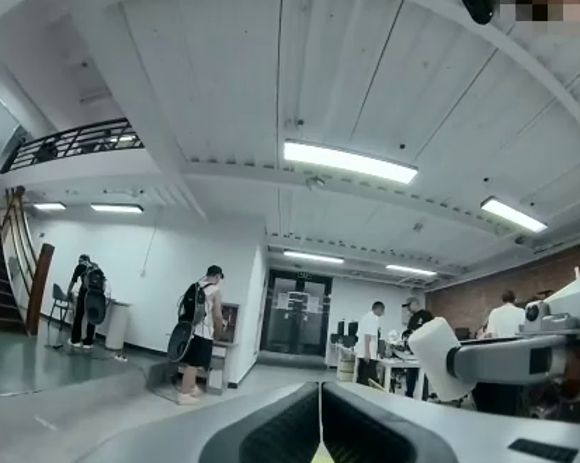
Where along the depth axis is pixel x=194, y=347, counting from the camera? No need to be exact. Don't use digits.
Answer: two hundred sixteen centimetres
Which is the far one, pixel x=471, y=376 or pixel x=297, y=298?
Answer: pixel x=297, y=298
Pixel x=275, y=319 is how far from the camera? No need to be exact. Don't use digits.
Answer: four hundred forty-five centimetres
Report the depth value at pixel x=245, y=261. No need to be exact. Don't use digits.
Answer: three hundred forty-nine centimetres
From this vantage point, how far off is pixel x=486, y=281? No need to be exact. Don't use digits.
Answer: three hundred fifty-two centimetres
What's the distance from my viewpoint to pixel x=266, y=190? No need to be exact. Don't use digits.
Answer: three hundred fifteen centimetres
